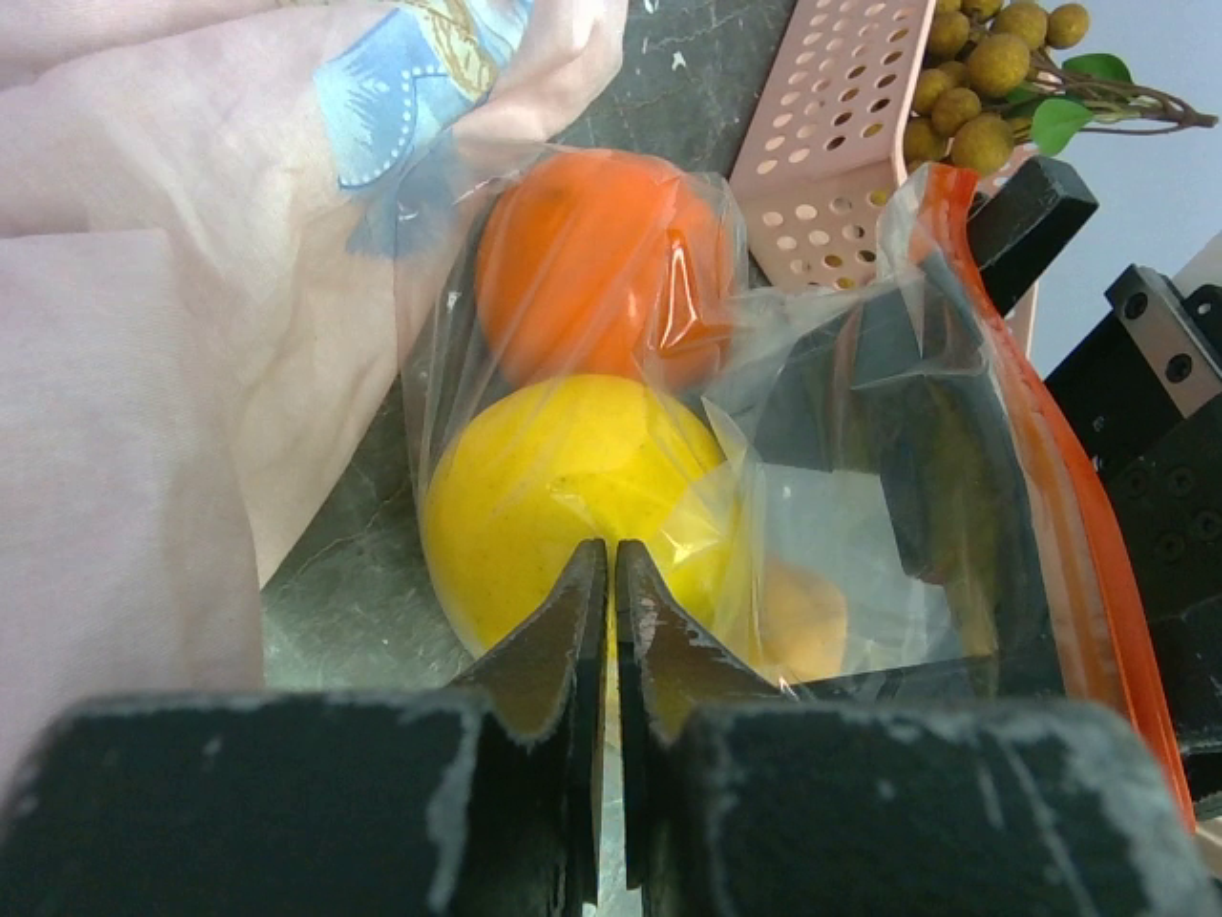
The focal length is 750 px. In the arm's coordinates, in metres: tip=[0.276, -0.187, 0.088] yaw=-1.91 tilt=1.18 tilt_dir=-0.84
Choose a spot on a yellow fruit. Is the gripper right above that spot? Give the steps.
Yellow fruit: at (579, 457)
Spot straight below the gripper: (391, 542)
Offset right in the picture ≈ 0.004 m
Offset up in the picture ≈ 0.021 m
Picture right, in the arm's axes = (cos(yaw), sin(yaw)) = (cos(-1.91), sin(-1.91)) = (-0.333, -0.943)
Picture up, in the arm's axes = (-sin(yaw), cos(yaw)) = (0.943, -0.333)
Move = offset right · picture right + offset up · picture up = 0.004 · (-0.333, -0.943) + 0.021 · (0.943, -0.333) = (0.018, -0.011) m
Target = tip + move = (0.276, -0.187) + (0.018, -0.011) = (0.294, -0.198) m
Length of the move = √(0.018² + (-0.011)²) = 0.021 m
Lined up (within 0.02 m)? 0.021 ≥ 0.02, so no
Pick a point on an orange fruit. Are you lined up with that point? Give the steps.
Orange fruit: at (604, 258)
Spot straight below the gripper: (391, 542)
Offset right in the picture ≈ 0.033 m
Offset up in the picture ≈ 0.075 m
Picture right, in the arm's axes = (cos(yaw), sin(yaw)) = (cos(-1.91), sin(-1.91)) = (-0.333, -0.943)
Picture up, in the arm's axes = (-sin(yaw), cos(yaw)) = (0.943, -0.333)
Move = offset right · picture right + offset up · picture up = 0.033 · (-0.333, -0.943) + 0.075 · (0.943, -0.333) = (0.060, -0.056) m
Target = tip + move = (0.276, -0.187) + (0.060, -0.056) = (0.336, -0.243) m
Length of the move = √(0.060² + (-0.056)²) = 0.082 m
Lined up (within 0.02 m)? 0.082 ≥ 0.02, so no
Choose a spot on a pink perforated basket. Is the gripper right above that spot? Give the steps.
Pink perforated basket: at (821, 157)
Spot straight below the gripper: (391, 542)
Offset right in the picture ≈ 0.156 m
Offset up in the picture ≈ 0.147 m
Picture right, in the arm's axes = (cos(yaw), sin(yaw)) = (cos(-1.91), sin(-1.91)) = (-0.333, -0.943)
Picture up, in the arm's axes = (-sin(yaw), cos(yaw)) = (0.943, -0.333)
Move = offset right · picture right + offset up · picture up = 0.156 · (-0.333, -0.943) + 0.147 · (0.943, -0.333) = (0.087, -0.196) m
Target = tip + move = (0.276, -0.187) + (0.087, -0.196) = (0.363, -0.383) m
Length of the move = √(0.087² + (-0.196)²) = 0.214 m
Lined up (within 0.02 m)? 0.214 ≥ 0.02, so no
